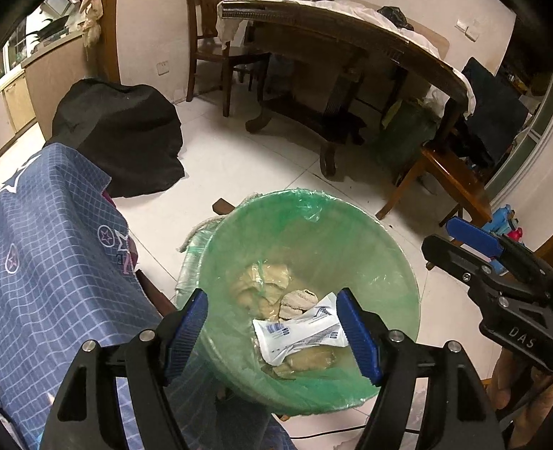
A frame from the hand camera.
(1) Point to a wooden chair, then give the depth in mm.
Solution: 448,176, 626 mm
(2) Along the viewing direction, how far away is the point at 460,234? No need to be exact.
Solution: approximately 159 mm
(3) does the camera sit more than 2300 mm from the point at 162,62
True or false?
Solution: false
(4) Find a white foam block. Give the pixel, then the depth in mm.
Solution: white foam block not visible
